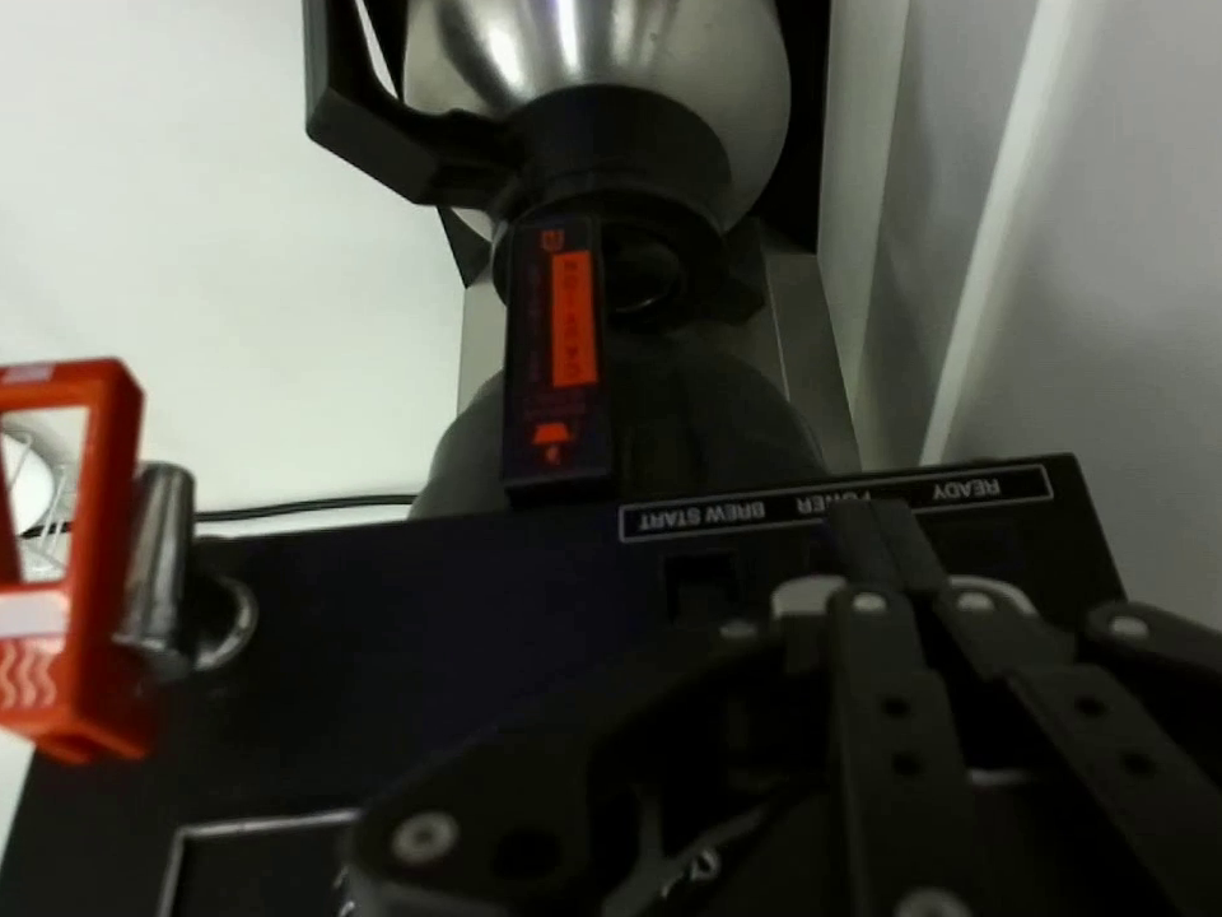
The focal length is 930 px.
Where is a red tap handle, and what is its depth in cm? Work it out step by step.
Location: (61, 679)
Edge pixels: (38, 365), (65, 760)
Span in pixels = √((65 - 38)² + (760 - 365)²) = 396 px
Physical span ≈ 6.3 cm
Distance = focal length × physical span / span in pixels = 930 × 6.3 / 396 = 14.8 cm
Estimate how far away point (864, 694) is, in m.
0.10
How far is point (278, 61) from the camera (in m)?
0.47
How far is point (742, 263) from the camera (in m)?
0.46
